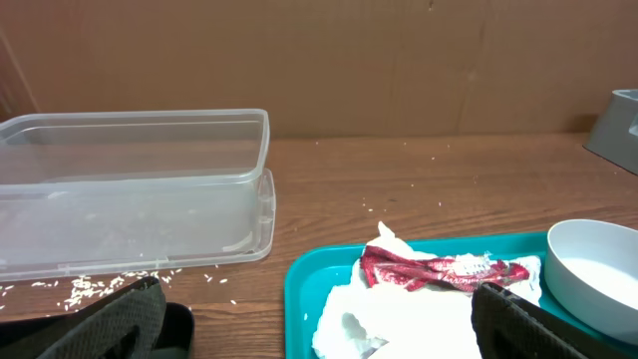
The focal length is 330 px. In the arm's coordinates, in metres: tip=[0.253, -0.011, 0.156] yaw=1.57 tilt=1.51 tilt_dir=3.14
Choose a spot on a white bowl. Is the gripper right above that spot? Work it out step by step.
White bowl: pixel (592, 250)
Spot straight below the gripper: below the picture
Gap right in the picture ≈ 0.281 m
Gap up in the picture ≈ 0.183 m
Picture right, in the arm's axes = (cos(yaw), sin(yaw)) = (cos(1.57), sin(1.57)) = (0.001, 1.000)
Picture up, in the arm's axes = (-sin(yaw), cos(yaw)) = (-1.000, 0.001)
Move = gap right · picture right + gap up · picture up = 0.281 · (0.001, 1.000) + 0.183 · (-1.000, 0.001) = (-0.183, 0.281) m
New position = tip + move = (0.253, -0.011) + (-0.183, 0.281) = (0.070, 0.270) m
Length of the move = √((-0.183)² + 0.281²) = 0.335 m
Lined up (within 0.02 m)? 0.335 ≥ 0.02, so no
